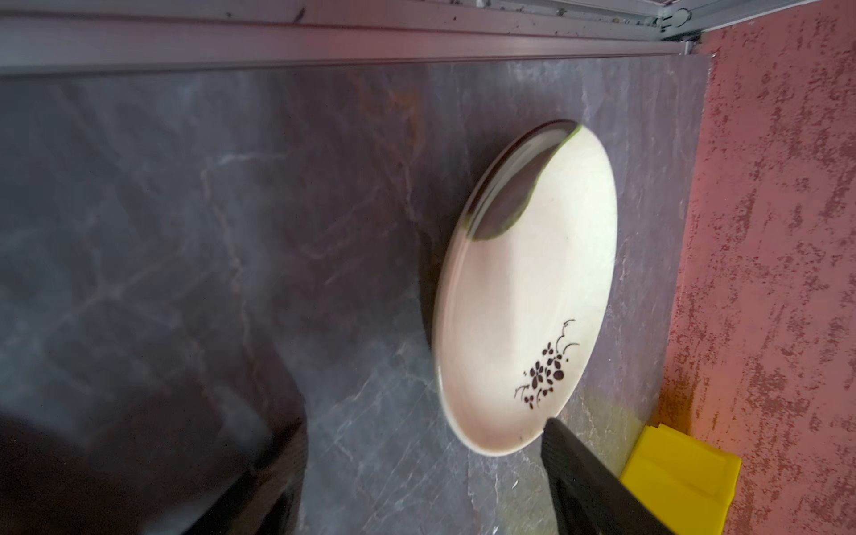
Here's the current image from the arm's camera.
aim check on the dark flower sprig, tolerance 4 centimeters

Nope.

how far ahead of the gripper tips is the dark flower sprig along its axis
A rough figure will do. Reply in plain English.

The dark flower sprig: 7 centimeters.

